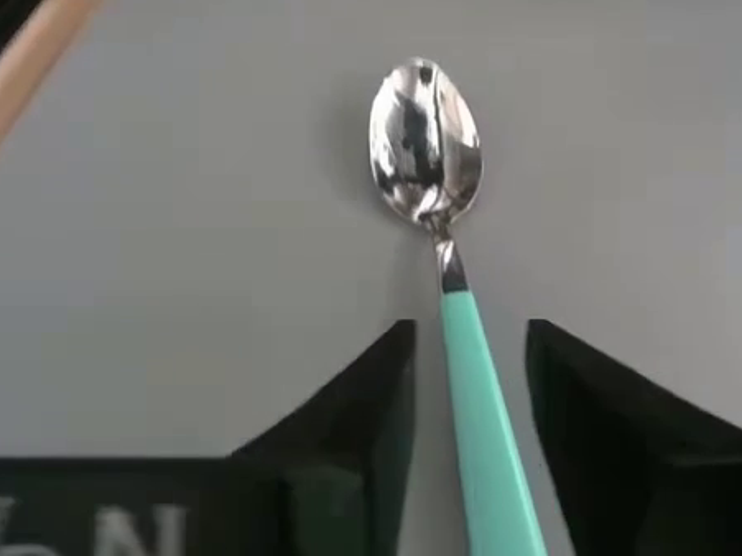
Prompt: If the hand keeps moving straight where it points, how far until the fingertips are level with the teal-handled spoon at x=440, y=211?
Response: 72 millimetres

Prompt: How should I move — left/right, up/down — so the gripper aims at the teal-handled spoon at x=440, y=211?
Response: 9 millimetres to the left and 8 millimetres up

